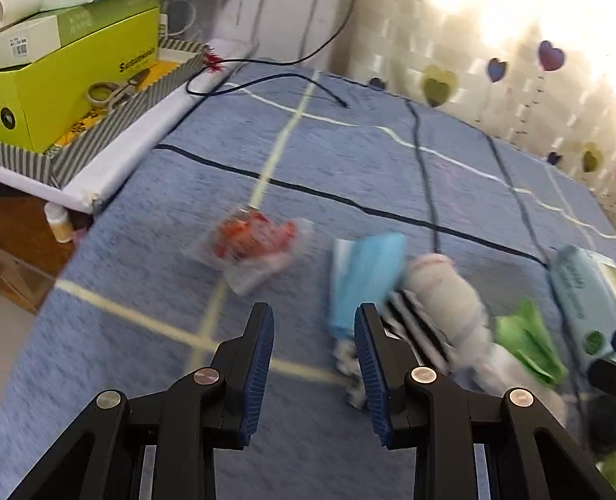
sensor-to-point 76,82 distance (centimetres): 25
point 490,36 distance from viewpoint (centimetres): 42
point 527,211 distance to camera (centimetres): 38
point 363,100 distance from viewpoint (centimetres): 45
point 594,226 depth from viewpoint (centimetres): 44
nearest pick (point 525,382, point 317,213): point 525,382
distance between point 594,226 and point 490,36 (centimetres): 39
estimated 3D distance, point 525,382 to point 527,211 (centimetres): 29
